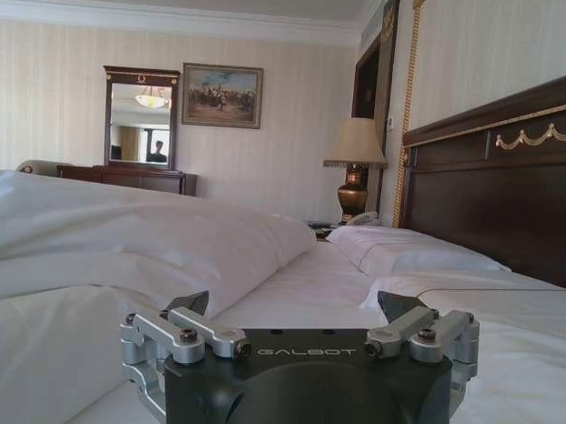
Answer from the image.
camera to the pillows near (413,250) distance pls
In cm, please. 113.7 cm
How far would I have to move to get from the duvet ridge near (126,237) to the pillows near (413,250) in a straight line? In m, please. 0.876 m
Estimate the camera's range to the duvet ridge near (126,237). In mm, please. 579 mm
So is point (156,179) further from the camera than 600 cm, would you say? no
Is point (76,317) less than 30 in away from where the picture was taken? yes
